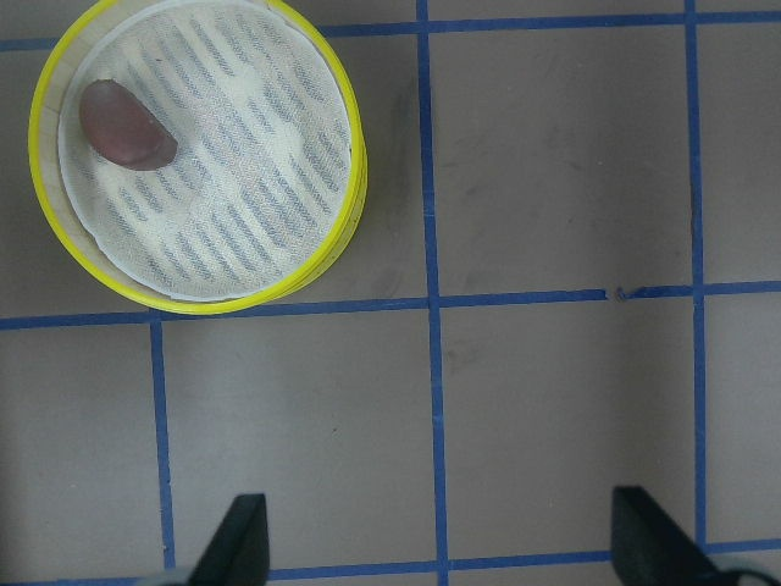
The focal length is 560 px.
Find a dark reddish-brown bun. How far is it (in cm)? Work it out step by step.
Location: (126, 123)
Edge pixels: (99, 154), (145, 107)
Span in the image = √((145 − 99)² + (154 − 107)²) = 66 px
Real span ≈ 4.3 cm
Depth = focal length × real span / span in the image = 560 × 4.3 / 66 = 36.5 cm
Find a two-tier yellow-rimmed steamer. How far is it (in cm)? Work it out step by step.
Location: (353, 159)
Edge pixels: (29, 158), (366, 158)
Span in the image = 366 − 29 = 337 px
Real span ≈ 22.3 cm
Depth = focal length × real span / span in the image = 560 × 22.3 / 337 = 37.1 cm
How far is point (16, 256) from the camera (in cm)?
48.7
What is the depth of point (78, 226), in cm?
39.2
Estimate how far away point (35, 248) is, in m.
0.487
